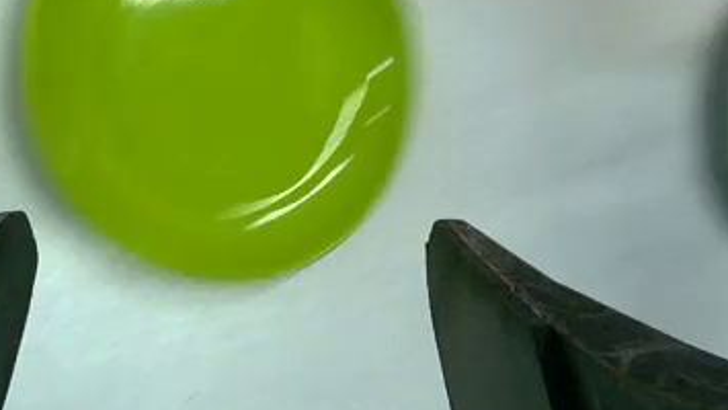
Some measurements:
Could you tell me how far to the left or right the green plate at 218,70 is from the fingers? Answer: Looks like 0.008 m left.
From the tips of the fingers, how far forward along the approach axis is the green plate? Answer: Approx. 0.115 m.
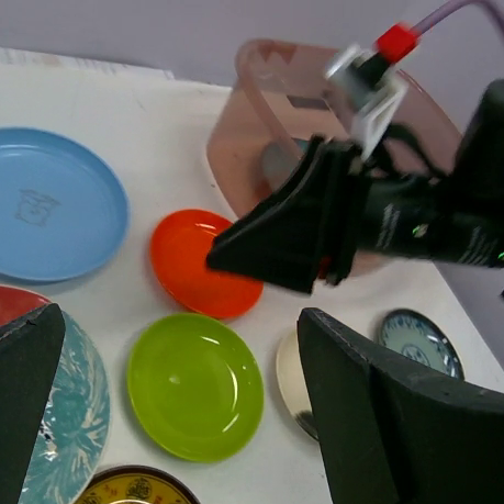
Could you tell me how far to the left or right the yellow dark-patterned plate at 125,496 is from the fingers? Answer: Looks like 0.053 m left.
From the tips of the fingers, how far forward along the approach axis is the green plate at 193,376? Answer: Approx. 0.115 m.
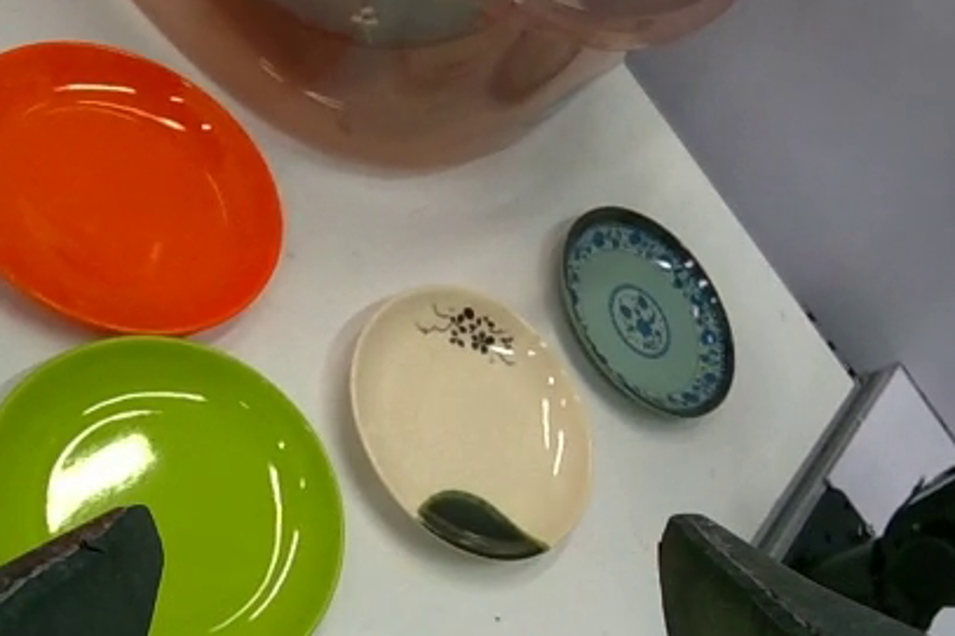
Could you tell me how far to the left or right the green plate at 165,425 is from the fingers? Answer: Looks like 0.111 m left.
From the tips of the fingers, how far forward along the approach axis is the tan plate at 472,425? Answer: Approx. 0.232 m.
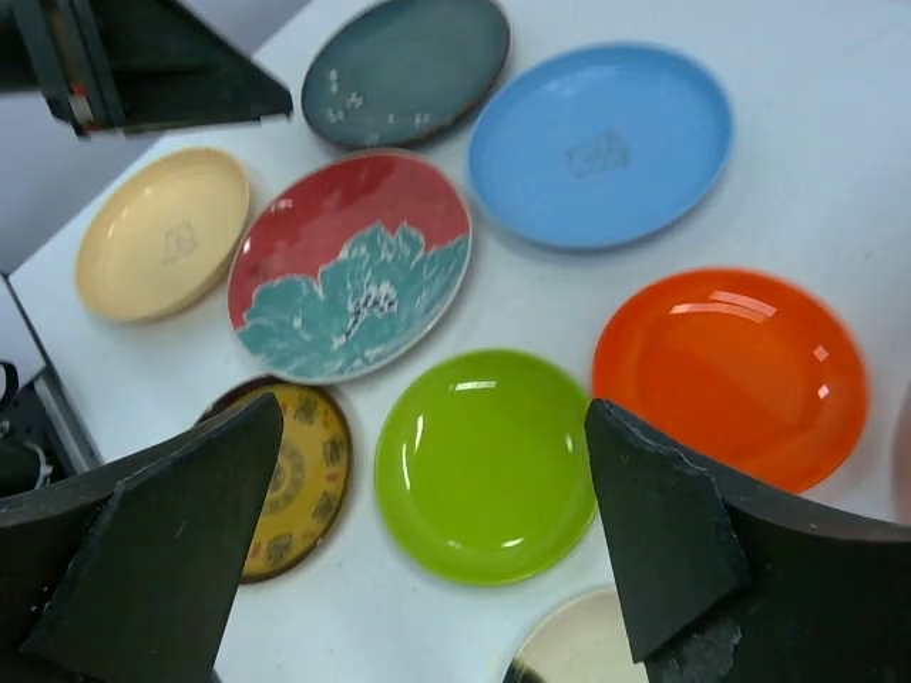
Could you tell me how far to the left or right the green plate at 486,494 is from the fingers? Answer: Looks like 0.025 m right.
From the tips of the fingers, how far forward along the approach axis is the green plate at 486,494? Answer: Approx. 0.071 m.
